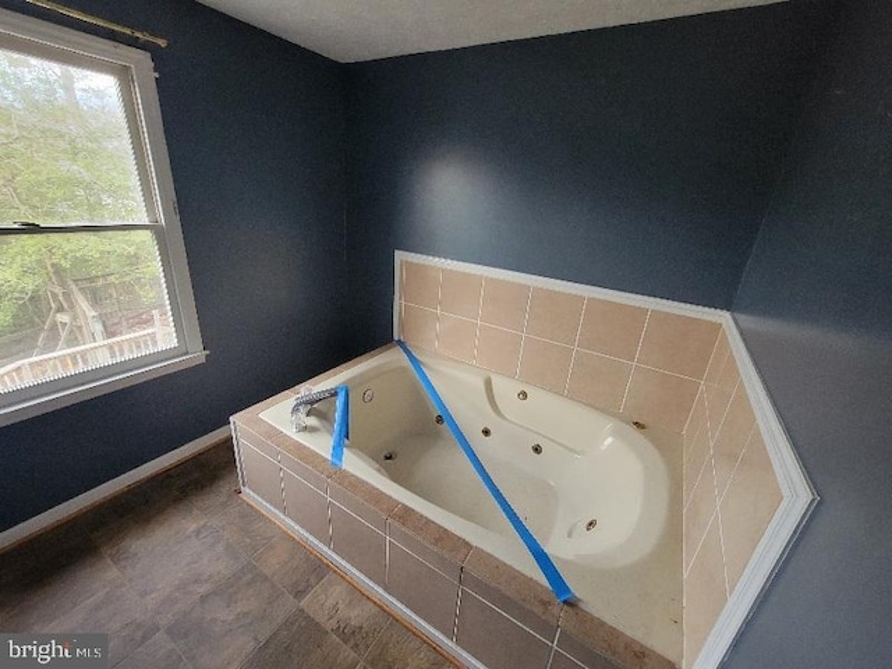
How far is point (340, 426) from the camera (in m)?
1.51
